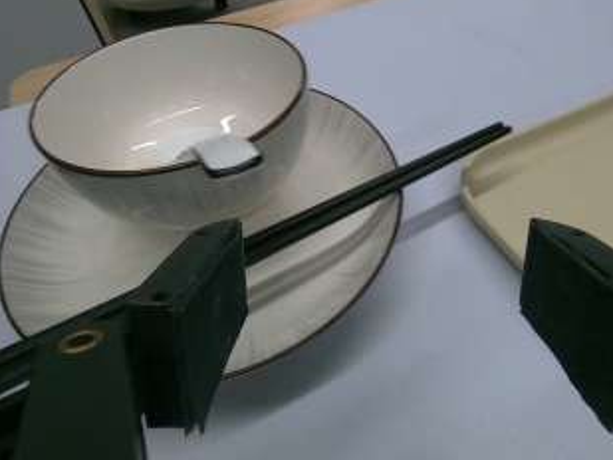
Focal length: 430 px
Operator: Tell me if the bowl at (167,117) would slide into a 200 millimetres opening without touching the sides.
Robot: Yes
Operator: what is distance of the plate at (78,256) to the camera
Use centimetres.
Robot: Around 21 centimetres
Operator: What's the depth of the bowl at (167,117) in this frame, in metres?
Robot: Around 0.23 metres
